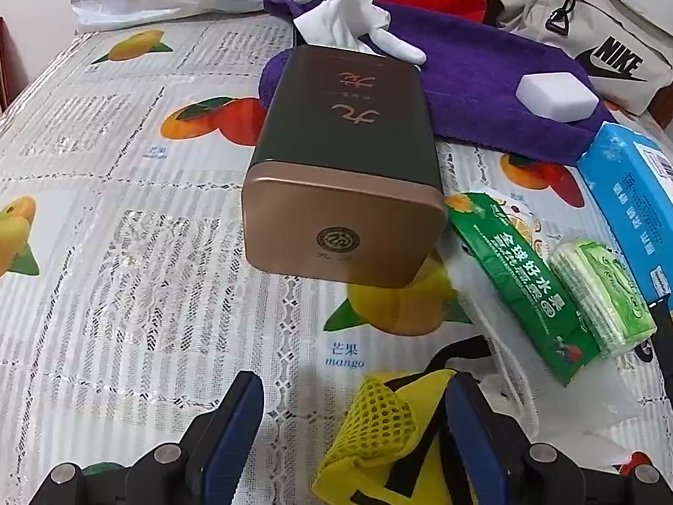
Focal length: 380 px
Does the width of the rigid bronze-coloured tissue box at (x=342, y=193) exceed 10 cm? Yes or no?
No
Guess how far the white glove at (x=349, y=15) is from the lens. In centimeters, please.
26.6 cm
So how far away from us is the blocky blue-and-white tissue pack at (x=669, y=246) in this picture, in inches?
7.8 in
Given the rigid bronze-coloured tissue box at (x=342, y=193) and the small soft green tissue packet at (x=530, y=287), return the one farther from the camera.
The small soft green tissue packet
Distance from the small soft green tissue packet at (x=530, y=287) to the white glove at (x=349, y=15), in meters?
0.265 m
